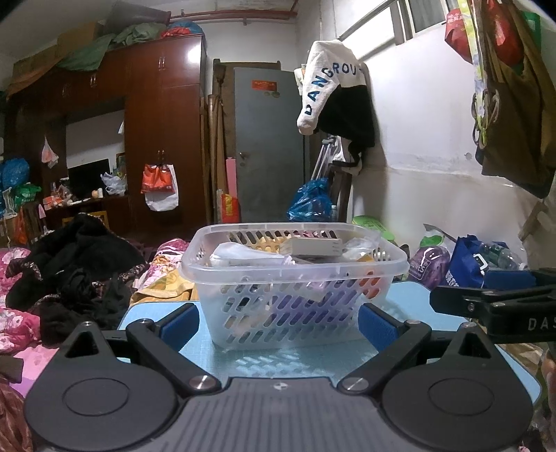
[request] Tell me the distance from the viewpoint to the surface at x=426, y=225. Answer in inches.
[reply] Roughly 39.8 in
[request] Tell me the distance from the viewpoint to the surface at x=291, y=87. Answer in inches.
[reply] Roughly 95.0 in
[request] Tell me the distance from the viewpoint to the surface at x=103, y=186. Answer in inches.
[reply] Roughly 87.0 in
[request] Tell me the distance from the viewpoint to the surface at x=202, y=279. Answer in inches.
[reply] Roughly 10.3 in
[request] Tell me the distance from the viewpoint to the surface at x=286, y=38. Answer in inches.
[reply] Roughly 93.1 in
